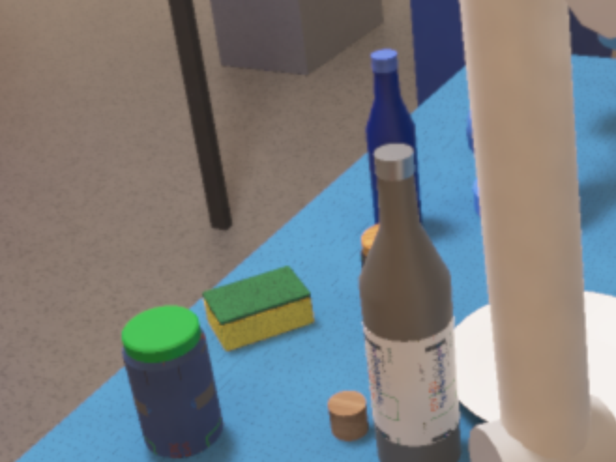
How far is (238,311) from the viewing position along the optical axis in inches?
42.27

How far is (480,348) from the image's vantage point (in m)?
1.015

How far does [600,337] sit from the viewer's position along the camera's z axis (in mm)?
1018

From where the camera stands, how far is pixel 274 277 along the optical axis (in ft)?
3.686

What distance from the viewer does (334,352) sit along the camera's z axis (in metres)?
1.058

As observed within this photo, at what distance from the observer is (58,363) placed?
7.834 feet

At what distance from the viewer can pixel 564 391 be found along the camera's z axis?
2.100ft

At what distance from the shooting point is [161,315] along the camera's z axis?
0.927m
